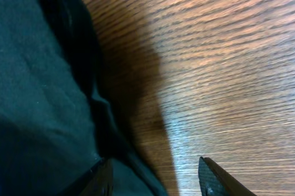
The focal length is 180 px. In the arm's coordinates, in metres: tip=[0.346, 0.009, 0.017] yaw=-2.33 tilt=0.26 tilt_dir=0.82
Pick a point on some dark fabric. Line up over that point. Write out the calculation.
Dark fabric: pixel (34, 111)
Where the gripper would land: (170, 134)
Error right in the image ≈ -0.107 m
Error up in the image ≈ 0.005 m
Image right, in the arm's axes = (cos(yaw), sin(yaw)) = (cos(-2.33), sin(-2.33)) = (-0.688, -0.725)
Image up, in the arm's axes = (-sin(yaw), cos(yaw)) = (0.725, -0.688)
Move = error right × image right + error up × image up = -0.107 × (-0.688, -0.725) + 0.005 × (0.725, -0.688) = (0.077, 0.074) m
New position = tip + move = (0.346, 0.009) + (0.077, 0.074) = (0.423, 0.083) m
Length of the move = √(0.077² + 0.074²) = 0.107 m
Lined up to begin with (within 0.02 m)? 0.107 ≥ 0.02, so no
